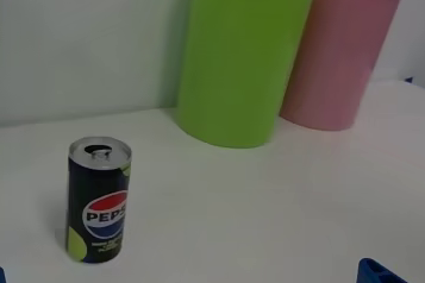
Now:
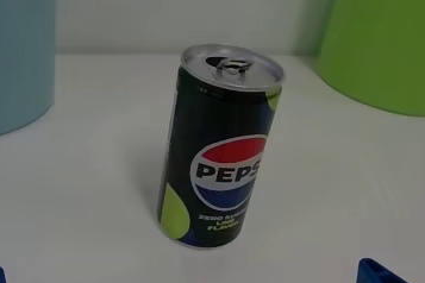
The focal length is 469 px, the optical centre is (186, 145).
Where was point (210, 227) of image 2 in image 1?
[99, 250]
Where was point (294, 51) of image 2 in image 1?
[158, 105]
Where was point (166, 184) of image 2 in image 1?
[68, 227]
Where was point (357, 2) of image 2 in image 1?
[194, 73]
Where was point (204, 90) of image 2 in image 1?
[84, 170]
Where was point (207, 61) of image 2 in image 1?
[85, 149]
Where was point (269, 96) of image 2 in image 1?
[123, 169]
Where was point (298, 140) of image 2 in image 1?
[160, 179]
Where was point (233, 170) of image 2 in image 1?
[109, 213]
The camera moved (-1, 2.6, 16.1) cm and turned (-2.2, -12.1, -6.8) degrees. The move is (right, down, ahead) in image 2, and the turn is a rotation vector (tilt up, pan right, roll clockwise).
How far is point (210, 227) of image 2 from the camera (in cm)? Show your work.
Same point in image 1: (99, 250)
Lens distortion: small
Without the rotation = (99, 250) rotated by (2.2, 12.1, 6.8) degrees = (189, 225)
Parallax in x = 189 − 210 = -21 px
Pixels from centre = 189 − 186 = 3 px
Depth = (focal length × move right − pixels from centre × move ahead) / parallax = (469 × (-1) − 3 × 16.1) / (-21) = (-469 − 48.3) / (-21) = -517.3 / (-21) = 24.6 cm
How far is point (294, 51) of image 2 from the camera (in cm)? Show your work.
Same point in image 1: (158, 105)
Lens distortion: small
Without the rotation = (158, 105) rotated by (2.2, 12.1, 6.8) degrees = (264, 89)
Parallax in y = 89 − 51 = 38 px
Pixels from centre = 89 − 145 = -56 px
Depth = (focal length × move down − pixels from centre × move ahead) / parallax = (469 × 2.6 − (-56) × 16.1) / 38 = (1219.4 − (-901.6)) / 38 = 2121 / 38 = 55.8 cm
